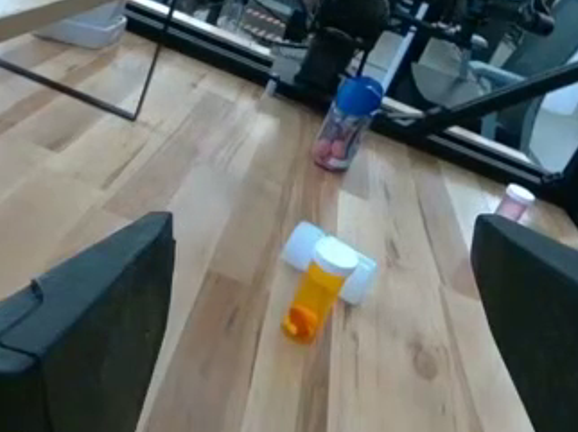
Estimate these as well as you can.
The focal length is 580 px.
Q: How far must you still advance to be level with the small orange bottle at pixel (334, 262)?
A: Close to 188 millimeters.
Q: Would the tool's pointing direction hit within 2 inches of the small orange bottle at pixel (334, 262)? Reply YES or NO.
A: NO.
